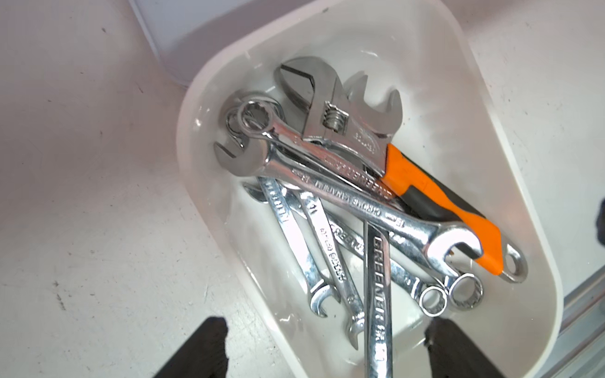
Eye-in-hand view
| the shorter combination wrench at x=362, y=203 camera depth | 19.0 cm |
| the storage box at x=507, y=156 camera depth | 17.8 cm |
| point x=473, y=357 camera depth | 7.5 cm |
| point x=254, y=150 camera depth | 19.3 cm |
